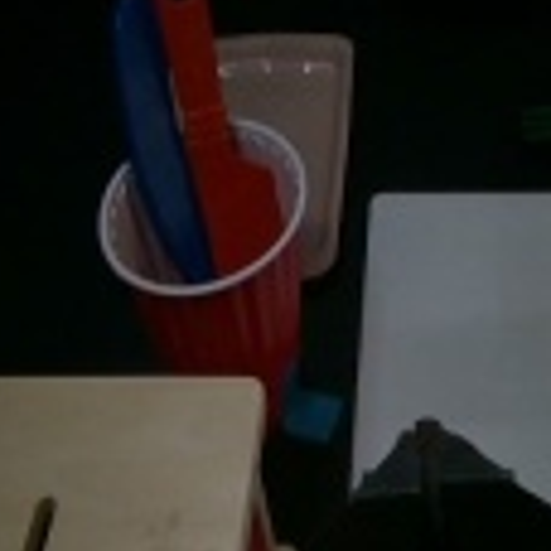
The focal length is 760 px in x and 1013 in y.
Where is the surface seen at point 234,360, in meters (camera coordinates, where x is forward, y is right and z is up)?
(0.375, -0.019, -0.031)

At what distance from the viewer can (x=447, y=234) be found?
19.55 inches

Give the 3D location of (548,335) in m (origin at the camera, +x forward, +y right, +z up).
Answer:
(0.434, 0.162, -0.026)

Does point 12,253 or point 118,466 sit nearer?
point 118,466

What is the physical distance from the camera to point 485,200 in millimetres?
509

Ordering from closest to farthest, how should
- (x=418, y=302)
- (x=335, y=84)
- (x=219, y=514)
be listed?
(x=219, y=514)
(x=418, y=302)
(x=335, y=84)

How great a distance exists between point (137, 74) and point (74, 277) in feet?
0.617

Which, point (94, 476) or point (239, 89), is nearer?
point (94, 476)

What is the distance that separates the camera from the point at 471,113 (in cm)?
57.1

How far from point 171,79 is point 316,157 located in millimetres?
202

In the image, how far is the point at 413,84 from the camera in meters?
0.603

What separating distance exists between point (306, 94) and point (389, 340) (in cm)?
21.8

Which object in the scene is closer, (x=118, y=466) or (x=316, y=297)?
(x=118, y=466)

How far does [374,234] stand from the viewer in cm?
50.8

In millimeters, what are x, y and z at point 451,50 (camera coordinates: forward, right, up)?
(619, 145, 139)

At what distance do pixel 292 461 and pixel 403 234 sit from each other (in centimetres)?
15.0

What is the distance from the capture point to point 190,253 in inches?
15.46

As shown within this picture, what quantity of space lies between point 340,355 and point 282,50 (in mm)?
258

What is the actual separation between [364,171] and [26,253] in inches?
9.35

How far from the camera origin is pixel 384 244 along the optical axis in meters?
0.502

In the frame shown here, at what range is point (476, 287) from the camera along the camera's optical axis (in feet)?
1.533

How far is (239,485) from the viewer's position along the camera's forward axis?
0.279 metres

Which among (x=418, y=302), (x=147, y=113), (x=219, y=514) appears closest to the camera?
(x=219, y=514)
